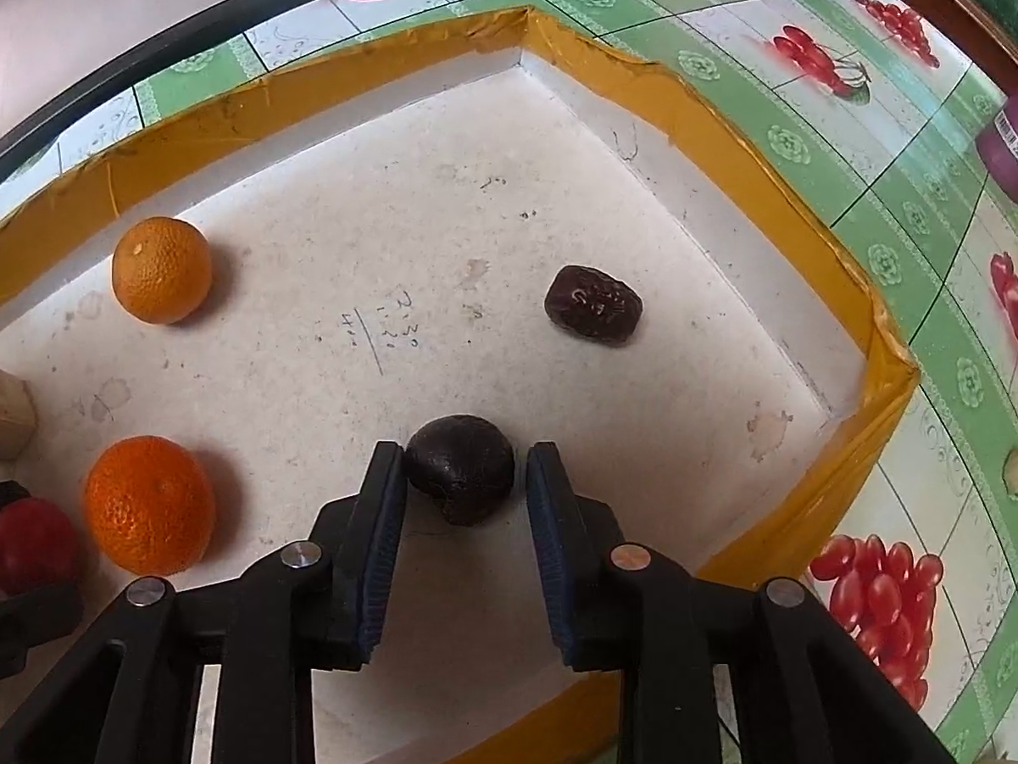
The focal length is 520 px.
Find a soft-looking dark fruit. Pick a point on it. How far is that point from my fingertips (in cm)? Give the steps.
Where the fingertips would meet: at (466, 466), depth ≈ 12.9 cm
Soft-looking dark fruit: at (458, 459), depth ≈ 11.4 cm
Forward = object depth - fingertip depth = 11.4 - 12.9 = -1.5 cm
Right of the fingertips ≈ -0.2 cm
Down from the fingertips ≈ -0.6 cm
Distance = √(forward² + right² + down²) = √((-1.5)² + (-0.2)² + (-0.6)²) = 1.6 cm
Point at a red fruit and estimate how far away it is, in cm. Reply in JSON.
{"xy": [836, 558], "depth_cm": 11.8}
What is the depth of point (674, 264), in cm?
15.7
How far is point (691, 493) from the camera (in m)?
0.13
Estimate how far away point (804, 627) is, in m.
0.06
